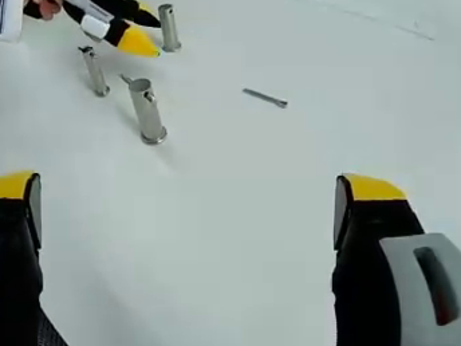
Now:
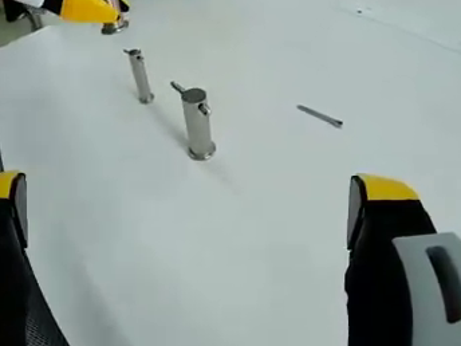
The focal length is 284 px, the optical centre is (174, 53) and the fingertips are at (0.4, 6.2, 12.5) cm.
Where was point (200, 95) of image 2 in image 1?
[145, 84]
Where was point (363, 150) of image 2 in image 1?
[310, 131]
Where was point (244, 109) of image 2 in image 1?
[193, 95]
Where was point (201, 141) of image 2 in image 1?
[152, 126]
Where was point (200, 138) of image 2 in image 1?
[150, 124]
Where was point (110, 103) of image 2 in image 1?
[68, 98]
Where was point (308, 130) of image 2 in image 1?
[253, 112]
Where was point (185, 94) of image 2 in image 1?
[132, 84]
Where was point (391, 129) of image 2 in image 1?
[339, 109]
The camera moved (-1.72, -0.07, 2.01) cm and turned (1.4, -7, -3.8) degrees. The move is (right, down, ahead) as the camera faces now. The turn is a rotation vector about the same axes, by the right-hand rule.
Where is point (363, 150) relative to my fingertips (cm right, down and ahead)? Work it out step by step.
In image 1: (310, 131)
Lens distortion: too large to triangulate
Depth by eye ≈ 20.4 cm
Right of the camera ≈ 17.1 cm
Down from the camera ≈ 8.8 cm
Offset = (right, down, depth) − fingertips = (17.1, 8.8, 20.4) − (0.4, 6.2, 12.5) = (16.7, 2.6, 7.9) cm
Would the fingertips close on that exact spot? no
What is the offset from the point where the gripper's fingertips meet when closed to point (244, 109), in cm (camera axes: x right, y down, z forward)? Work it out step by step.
In image 1: (193, 95)
Lens distortion: too large to triangulate
Depth by eye ≈ 28.5 cm
Right of the camera ≈ 7.3 cm
Down from the camera ≈ 5.8 cm
Offset = (right, down, depth) − fingertips = (7.3, 5.8, 28.5) − (0.4, 6.2, 12.5) = (6.9, -0.4, 16.0) cm
Would the fingertips close on that exact spot? no
